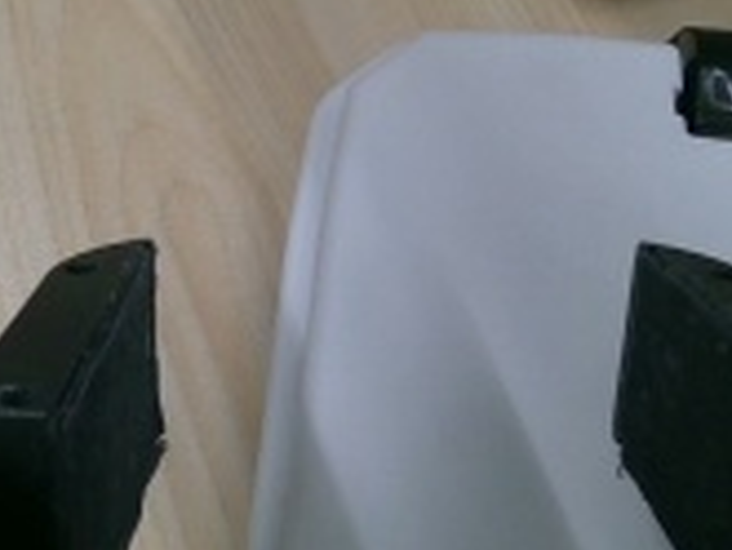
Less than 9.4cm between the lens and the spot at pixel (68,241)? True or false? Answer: false
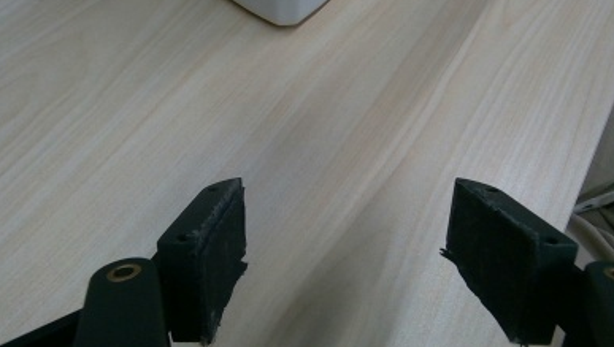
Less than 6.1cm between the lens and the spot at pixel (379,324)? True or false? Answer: false
